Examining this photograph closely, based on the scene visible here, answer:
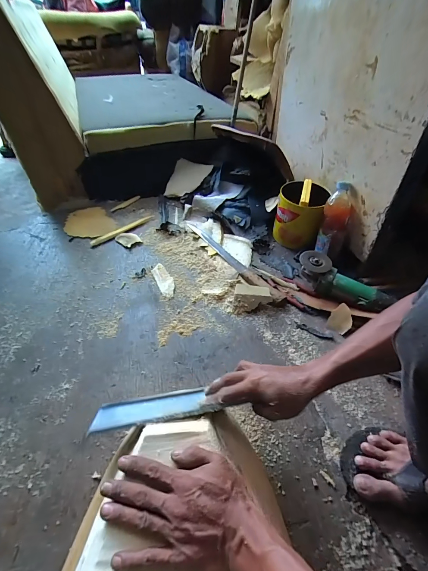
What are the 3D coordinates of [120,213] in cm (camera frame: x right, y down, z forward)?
(-33.2, -25.7, 99.0)

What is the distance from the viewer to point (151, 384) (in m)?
0.587

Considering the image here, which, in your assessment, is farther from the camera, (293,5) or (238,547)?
(293,5)

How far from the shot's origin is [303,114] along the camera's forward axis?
0.864 m

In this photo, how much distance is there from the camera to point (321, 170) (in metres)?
0.834

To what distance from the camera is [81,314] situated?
2.320ft

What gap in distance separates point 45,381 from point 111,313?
196mm

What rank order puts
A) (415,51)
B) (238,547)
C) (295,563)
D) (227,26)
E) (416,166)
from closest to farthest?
(295,563) < (238,547) < (415,51) < (416,166) < (227,26)

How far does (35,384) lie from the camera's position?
23.00 inches

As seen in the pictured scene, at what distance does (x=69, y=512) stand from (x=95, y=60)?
2372mm

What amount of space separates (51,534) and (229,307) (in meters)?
0.505

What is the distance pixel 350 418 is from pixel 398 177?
0.507 meters

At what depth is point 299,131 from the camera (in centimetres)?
89.0

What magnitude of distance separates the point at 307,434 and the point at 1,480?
0.525 metres

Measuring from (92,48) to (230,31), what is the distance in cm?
92.8

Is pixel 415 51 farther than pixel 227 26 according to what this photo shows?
No

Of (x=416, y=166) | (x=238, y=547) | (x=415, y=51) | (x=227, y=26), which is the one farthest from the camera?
(x=227, y=26)

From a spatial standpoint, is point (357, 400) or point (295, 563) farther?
point (357, 400)

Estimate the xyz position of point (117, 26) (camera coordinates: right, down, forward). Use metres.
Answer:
(-0.565, -1.521, 1.598)

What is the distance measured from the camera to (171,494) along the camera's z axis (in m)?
0.337

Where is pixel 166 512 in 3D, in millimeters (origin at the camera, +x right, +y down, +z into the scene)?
(-53, 253, 325)

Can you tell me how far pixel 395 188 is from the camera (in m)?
0.599

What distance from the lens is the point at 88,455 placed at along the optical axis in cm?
50.6
